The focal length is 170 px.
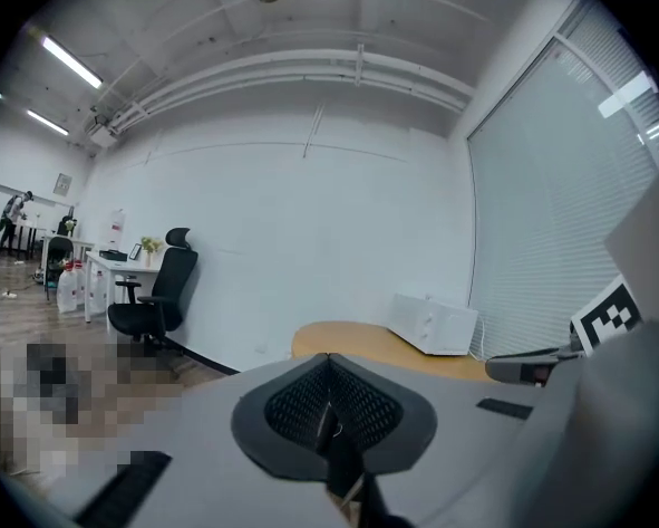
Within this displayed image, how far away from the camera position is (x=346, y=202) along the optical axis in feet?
3.88

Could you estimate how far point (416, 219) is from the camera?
1.12 metres

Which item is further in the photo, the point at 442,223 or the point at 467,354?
the point at 442,223

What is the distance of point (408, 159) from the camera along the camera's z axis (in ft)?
3.93

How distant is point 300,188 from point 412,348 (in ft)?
4.16

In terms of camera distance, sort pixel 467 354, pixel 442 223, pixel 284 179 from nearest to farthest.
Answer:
pixel 467 354, pixel 442 223, pixel 284 179

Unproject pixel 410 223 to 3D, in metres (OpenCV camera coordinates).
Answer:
(0.580, -0.292, 1.123)

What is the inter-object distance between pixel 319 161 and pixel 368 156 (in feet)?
1.30

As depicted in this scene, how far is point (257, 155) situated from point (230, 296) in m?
1.22

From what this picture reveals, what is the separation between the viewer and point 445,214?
3.613 feet

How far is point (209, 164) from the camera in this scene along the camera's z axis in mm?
1315

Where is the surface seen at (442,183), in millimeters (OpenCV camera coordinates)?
(896, -654, 1137)

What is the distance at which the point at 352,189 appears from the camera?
3.916ft

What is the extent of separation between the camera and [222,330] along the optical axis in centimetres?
114.9

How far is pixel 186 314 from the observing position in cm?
118.4

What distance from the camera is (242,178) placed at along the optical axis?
4.153ft

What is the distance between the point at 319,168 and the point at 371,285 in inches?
38.62

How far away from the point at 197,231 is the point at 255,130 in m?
1.11

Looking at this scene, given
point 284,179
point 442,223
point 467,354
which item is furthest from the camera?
point 284,179

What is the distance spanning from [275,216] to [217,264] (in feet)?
1.98

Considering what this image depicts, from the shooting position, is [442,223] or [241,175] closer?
[442,223]

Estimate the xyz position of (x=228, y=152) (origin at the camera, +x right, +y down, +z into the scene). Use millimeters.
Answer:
(-965, -1080, 1315)

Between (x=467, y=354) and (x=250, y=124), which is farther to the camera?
(x=250, y=124)
